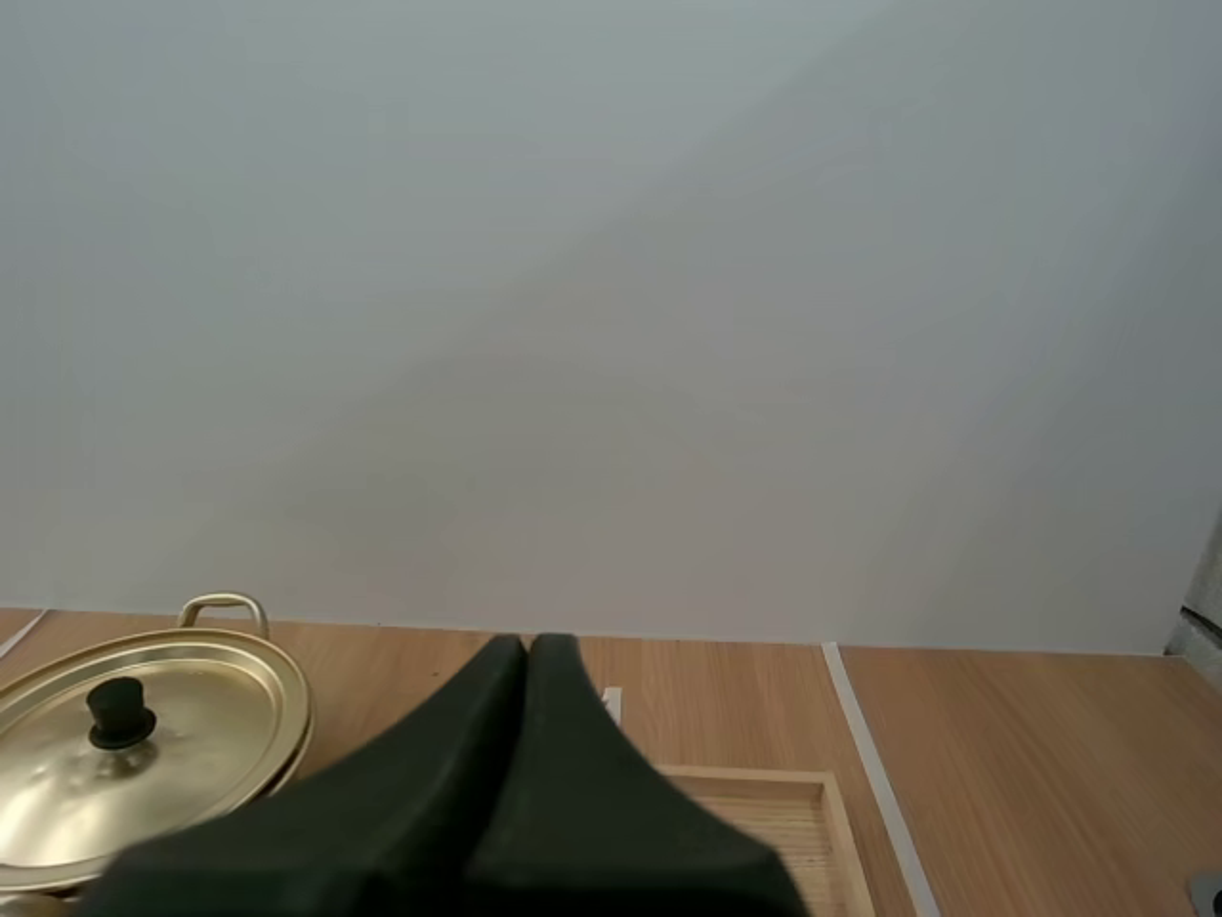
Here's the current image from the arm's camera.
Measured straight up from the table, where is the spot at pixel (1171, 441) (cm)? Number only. 17.5
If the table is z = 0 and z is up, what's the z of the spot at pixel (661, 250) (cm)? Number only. 29.1
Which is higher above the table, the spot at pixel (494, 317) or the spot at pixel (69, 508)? spot at pixel (494, 317)
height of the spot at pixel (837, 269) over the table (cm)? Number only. 28.3
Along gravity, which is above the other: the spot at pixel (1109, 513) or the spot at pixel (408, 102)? spot at pixel (408, 102)
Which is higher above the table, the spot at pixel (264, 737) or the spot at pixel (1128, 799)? spot at pixel (264, 737)
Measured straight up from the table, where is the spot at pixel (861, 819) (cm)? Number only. 0.0
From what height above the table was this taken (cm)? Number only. 35.2
